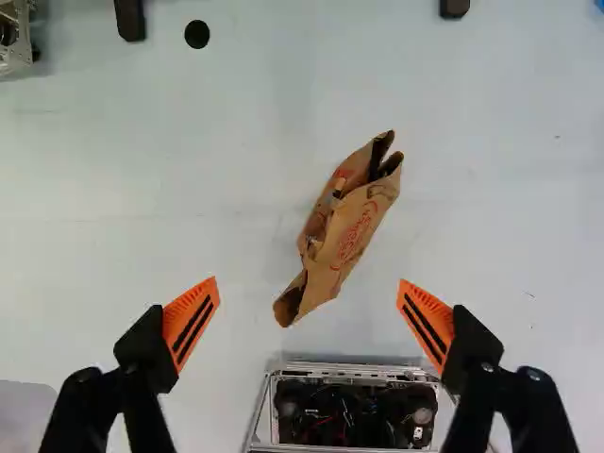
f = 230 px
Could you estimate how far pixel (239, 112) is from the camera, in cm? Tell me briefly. The camera sees pixel (239, 112) at a depth of 64.7 centimetres.
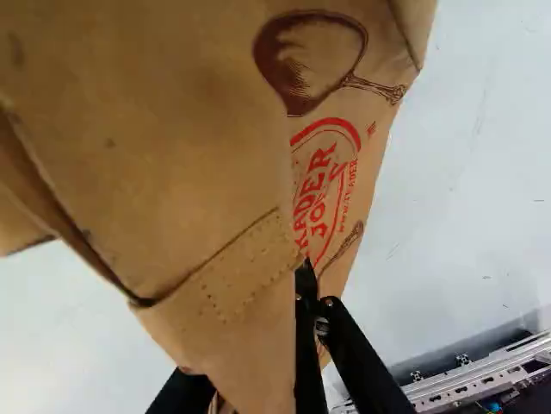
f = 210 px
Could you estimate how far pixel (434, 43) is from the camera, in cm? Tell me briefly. The camera sees pixel (434, 43) at a depth of 26.3 centimetres.
